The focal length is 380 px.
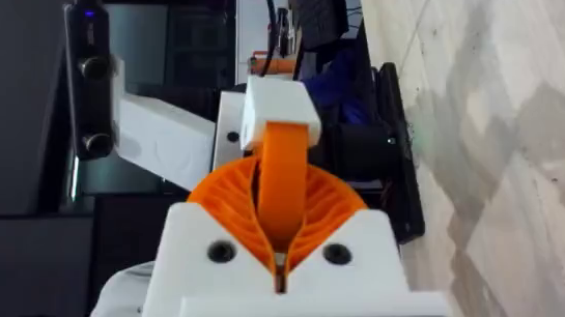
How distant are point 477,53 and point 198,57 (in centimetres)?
363.2

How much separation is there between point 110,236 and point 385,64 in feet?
6.240

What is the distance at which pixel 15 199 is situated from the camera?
235.6cm

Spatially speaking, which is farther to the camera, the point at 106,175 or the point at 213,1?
the point at 213,1

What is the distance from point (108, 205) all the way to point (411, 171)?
195.1cm

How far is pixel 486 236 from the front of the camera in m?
0.283

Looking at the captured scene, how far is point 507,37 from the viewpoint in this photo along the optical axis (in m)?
0.257

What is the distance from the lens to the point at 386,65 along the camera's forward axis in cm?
45.4

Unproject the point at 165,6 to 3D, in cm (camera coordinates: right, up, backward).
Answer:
(-118.9, 154.3, -377.5)

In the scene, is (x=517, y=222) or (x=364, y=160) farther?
(x=364, y=160)

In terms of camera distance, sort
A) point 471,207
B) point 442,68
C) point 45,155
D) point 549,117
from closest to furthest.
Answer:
1. point 549,117
2. point 471,207
3. point 442,68
4. point 45,155

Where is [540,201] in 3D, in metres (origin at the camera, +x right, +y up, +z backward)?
(0.152, -0.025, -0.230)

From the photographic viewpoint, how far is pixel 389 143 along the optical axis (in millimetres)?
414

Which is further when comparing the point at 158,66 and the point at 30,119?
the point at 158,66

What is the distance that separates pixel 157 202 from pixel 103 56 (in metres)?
1.838

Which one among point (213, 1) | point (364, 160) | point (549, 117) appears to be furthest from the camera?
point (213, 1)

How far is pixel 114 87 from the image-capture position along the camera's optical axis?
322mm

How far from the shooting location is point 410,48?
412 mm

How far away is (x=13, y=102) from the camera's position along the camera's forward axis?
253.8cm

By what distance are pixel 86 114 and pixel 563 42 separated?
0.343 m

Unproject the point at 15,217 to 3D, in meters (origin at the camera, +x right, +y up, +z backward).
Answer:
(-1.641, -0.360, -2.266)

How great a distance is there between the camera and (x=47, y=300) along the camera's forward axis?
2.141 meters

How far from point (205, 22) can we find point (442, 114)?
12.445ft
